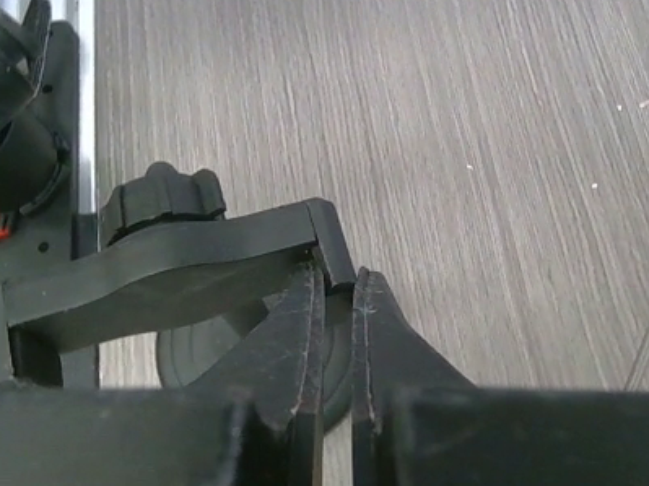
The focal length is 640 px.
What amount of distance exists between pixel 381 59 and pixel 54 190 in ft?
0.678

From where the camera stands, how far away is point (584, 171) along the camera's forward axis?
362 millimetres

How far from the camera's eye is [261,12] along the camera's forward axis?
0.405 meters

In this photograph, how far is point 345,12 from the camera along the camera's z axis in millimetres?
402

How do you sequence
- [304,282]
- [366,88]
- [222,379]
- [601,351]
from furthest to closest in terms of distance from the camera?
[366,88] > [601,351] > [304,282] > [222,379]

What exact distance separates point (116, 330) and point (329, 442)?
0.205m

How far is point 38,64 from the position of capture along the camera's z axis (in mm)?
291

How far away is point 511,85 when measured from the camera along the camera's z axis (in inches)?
14.99

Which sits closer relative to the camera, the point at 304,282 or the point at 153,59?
the point at 304,282

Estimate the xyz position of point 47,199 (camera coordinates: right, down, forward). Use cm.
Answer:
(-15.3, -2.5, 35.7)

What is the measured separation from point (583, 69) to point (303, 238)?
312 mm

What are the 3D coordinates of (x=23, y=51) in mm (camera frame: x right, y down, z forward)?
(-129, -82, 273)

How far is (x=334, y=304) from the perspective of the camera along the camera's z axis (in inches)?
5.43

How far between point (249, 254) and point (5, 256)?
0.879 feet

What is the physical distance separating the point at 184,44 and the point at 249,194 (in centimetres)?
11.2

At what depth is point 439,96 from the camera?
381mm

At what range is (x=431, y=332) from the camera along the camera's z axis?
34.0 centimetres

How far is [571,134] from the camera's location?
36.9 cm

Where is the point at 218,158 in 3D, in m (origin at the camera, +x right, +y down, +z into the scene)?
(-0.062, -0.050, 0.376)

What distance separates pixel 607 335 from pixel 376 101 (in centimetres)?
18.6

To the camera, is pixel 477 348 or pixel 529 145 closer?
pixel 477 348

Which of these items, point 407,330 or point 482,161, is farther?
point 482,161

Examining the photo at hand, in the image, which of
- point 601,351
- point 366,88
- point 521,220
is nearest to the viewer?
point 601,351
